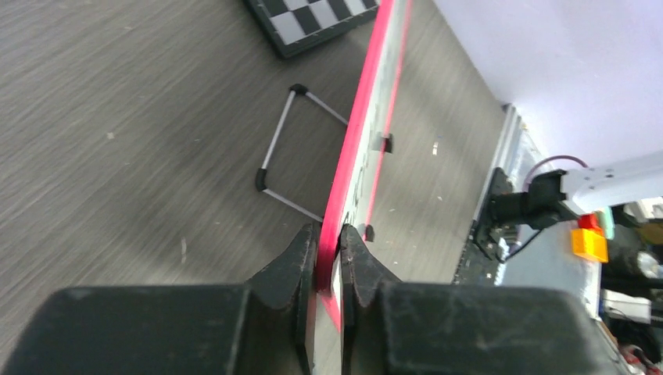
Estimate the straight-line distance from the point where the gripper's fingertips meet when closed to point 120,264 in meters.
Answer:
0.234

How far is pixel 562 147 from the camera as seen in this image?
0.854m

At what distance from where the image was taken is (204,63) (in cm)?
36.7

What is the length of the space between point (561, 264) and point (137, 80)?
973 mm

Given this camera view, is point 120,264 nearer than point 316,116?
Yes

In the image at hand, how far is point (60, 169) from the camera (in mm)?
277

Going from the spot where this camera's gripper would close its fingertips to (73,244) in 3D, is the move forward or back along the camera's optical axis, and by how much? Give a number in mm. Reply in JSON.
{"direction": "forward", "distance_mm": 124}

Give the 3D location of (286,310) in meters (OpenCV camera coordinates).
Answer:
(-0.008, 0.022, 0.061)

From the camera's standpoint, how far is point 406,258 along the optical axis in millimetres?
509

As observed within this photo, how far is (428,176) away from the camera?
0.575m

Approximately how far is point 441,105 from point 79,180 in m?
0.570

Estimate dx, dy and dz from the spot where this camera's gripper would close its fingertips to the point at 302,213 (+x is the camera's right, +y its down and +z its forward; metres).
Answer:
(-0.032, 0.011, 0.262)

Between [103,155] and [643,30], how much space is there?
2.835 feet

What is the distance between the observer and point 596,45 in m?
0.653

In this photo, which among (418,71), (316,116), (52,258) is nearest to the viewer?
(52,258)

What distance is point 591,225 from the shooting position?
92.6 cm

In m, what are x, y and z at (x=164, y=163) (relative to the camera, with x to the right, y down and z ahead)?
(-0.162, -0.025, 0.326)

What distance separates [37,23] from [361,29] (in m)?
0.404

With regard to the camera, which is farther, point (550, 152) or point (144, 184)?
point (550, 152)

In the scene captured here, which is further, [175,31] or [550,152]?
[550,152]

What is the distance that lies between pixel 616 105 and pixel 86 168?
0.945 metres

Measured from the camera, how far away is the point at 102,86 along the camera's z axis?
1.000 ft

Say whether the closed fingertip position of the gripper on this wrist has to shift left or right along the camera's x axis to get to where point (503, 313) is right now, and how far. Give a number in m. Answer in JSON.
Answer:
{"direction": "right", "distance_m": 0.019}

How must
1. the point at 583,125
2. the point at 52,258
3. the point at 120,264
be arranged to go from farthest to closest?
the point at 583,125 → the point at 120,264 → the point at 52,258

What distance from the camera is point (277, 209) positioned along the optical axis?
39.2 centimetres

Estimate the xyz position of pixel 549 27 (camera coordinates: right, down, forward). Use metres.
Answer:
(0.435, -0.324, 0.666)

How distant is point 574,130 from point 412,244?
0.588 m
